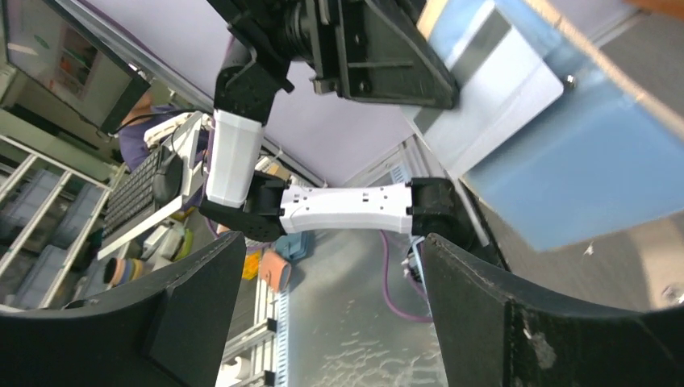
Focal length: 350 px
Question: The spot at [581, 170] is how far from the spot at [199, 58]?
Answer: The distance is about 64.8cm.

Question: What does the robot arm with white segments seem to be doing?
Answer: It seems to be handling a flat card against a panel with its gripper.

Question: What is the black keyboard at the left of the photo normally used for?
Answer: Typing into a computer

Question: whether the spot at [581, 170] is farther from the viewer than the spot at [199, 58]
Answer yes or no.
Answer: no

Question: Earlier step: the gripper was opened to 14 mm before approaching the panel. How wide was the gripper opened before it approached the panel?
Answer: 14 mm

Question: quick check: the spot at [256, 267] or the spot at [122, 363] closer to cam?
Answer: The spot at [122, 363] is closer to the camera.

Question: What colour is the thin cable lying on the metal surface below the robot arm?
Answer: Purple

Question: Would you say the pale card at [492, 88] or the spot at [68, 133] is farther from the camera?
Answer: The spot at [68, 133] is the more distant one.

